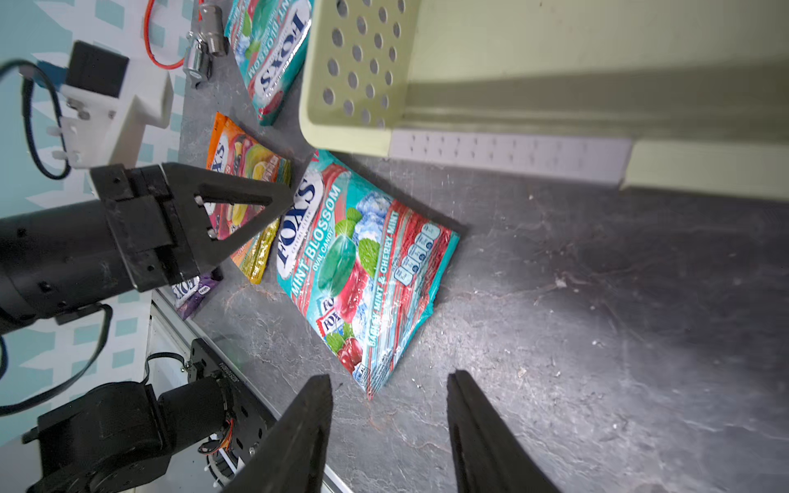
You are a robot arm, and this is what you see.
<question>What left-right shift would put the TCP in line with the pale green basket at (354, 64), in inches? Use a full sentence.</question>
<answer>The left/right gap between the gripper fingers and the pale green basket at (354, 64) measures 0.9 inches left.</answer>
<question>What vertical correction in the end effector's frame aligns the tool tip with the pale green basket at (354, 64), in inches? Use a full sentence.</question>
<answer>In gripper coordinates, the vertical correction needed to align with the pale green basket at (354, 64) is 4.0 inches up.</answer>
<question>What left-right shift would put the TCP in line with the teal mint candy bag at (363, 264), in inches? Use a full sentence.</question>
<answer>The left/right gap between the gripper fingers and the teal mint candy bag at (363, 264) measures 0.8 inches left.</answer>
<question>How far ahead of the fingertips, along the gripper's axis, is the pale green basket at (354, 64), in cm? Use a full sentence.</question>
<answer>Along where the gripper points, the separation between its tips and the pale green basket at (354, 64) is 13.1 centimetres.</answer>
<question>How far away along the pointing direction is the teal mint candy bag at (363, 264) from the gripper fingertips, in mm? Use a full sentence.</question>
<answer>The approach depth from the fingertips to the teal mint candy bag at (363, 264) is about 109 millimetres.</answer>
